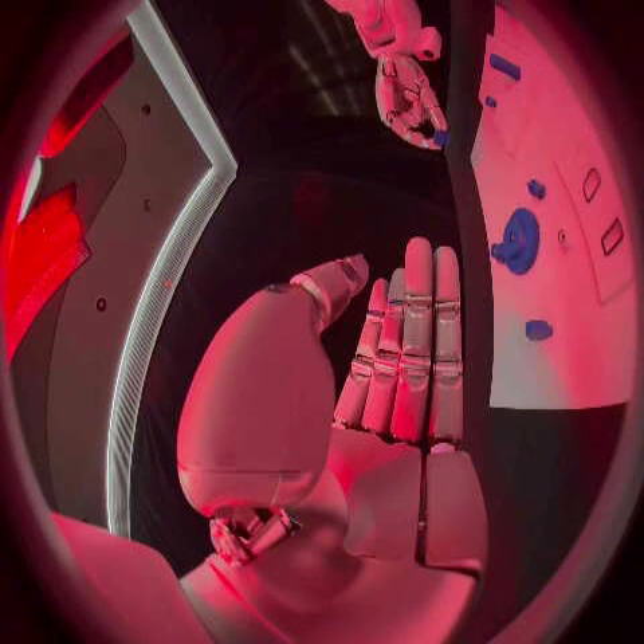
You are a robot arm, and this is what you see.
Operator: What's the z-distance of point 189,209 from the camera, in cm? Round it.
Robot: 130 centimeters.
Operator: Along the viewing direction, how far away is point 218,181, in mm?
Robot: 1561 millimeters.
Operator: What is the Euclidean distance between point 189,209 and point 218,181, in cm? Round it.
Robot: 47 centimeters.
